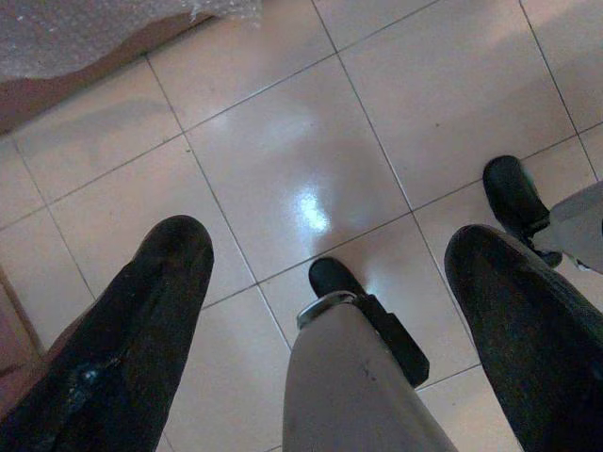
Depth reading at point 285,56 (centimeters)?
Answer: It's about 61.2 cm away.
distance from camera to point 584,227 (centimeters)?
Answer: Approximately 39.1 cm.
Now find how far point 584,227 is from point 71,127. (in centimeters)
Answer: Roughly 76.1 cm.
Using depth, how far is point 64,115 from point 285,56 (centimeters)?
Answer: Best guess: 39.3 cm.
